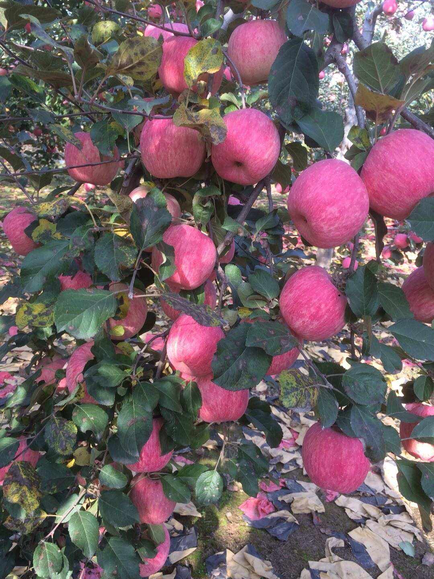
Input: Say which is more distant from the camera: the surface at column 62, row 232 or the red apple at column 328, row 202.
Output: the surface at column 62, row 232
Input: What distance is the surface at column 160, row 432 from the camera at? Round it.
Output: ~64 centimetres
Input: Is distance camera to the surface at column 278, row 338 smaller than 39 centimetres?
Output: no
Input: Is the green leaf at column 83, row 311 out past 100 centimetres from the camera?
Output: no
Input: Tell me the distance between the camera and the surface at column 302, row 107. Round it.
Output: ~59 centimetres
